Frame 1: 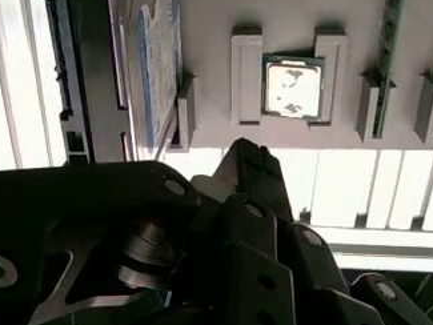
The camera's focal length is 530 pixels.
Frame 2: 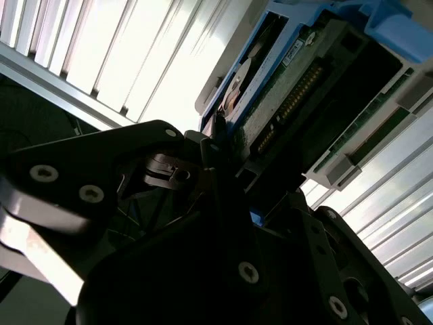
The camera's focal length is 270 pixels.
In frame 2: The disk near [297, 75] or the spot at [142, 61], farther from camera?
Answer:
the spot at [142, 61]
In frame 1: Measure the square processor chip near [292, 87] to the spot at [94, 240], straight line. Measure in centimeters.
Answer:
23.5 cm
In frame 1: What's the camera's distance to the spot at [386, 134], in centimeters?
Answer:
33.8 cm
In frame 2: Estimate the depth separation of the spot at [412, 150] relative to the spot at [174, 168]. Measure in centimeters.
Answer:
20.7 cm
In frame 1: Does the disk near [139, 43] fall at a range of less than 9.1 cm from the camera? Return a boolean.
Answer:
false
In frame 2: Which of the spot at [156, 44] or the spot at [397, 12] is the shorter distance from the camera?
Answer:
the spot at [397, 12]
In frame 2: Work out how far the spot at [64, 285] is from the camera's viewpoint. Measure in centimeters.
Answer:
6.5 cm
